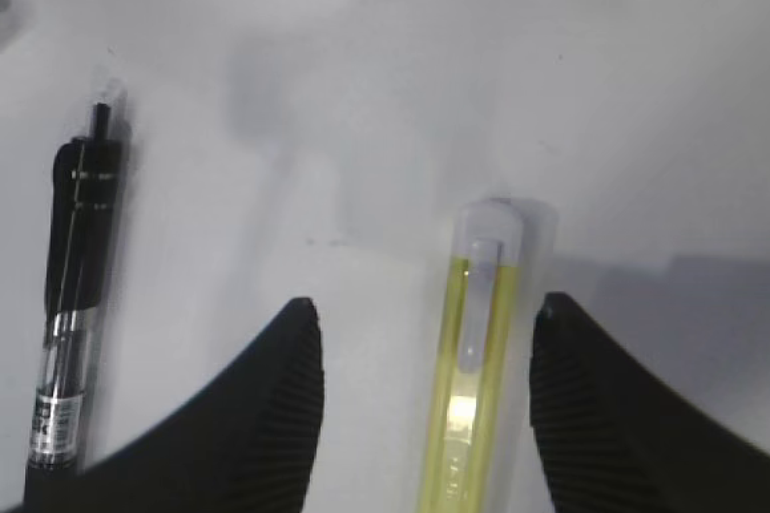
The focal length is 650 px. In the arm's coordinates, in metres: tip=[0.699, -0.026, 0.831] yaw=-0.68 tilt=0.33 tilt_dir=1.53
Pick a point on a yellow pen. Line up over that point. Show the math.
Yellow pen: pixel (488, 226)
Going straight down, the gripper lands at: (444, 268)
Gap right in the picture ≈ 0.010 m
Gap up in the picture ≈ 0.010 m
Picture right, in the arm's axes = (cos(yaw), sin(yaw)) = (cos(-0.68), sin(-0.68)) = (0.778, -0.629)
Picture up, in the arm's axes = (-sin(yaw), cos(yaw)) = (0.629, 0.778)
Move = gap right × picture right + gap up × picture up = 0.010 × (0.778, -0.629) + 0.010 × (0.629, 0.778) = (0.014, 0.001) m
New position = tip + move = (0.699, -0.026) + (0.014, 0.001) = (0.713, -0.025) m
Length of the move = √(0.014² + 0.001²) = 0.014 m
Already lined up (within 0.02 m)? 0.014 < 0.02, so yes
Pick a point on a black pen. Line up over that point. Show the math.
Black pen: pixel (87, 166)
Going straight down, the gripper lands at: (444, 268)
Gap right in the picture ≈ -0.088 m
Gap up in the picture ≈ 0.021 m
Picture right, in the arm's axes = (cos(yaw), sin(yaw)) = (cos(-0.68), sin(-0.68)) = (0.778, -0.629)
Picture up, in the arm's axes = (-sin(yaw), cos(yaw)) = (0.629, 0.778)
Move = gap right × picture right + gap up × picture up = -0.088 × (0.778, -0.629) + 0.021 × (0.629, 0.778) = (-0.055, 0.072) m
New position = tip + move = (0.699, -0.026) + (-0.055, 0.072) = (0.644, 0.046) m
Length of the move = √((-0.055)² + 0.072²) = 0.091 m
Already lined up (within 0.02 m)? 0.091 ≥ 0.02, so no
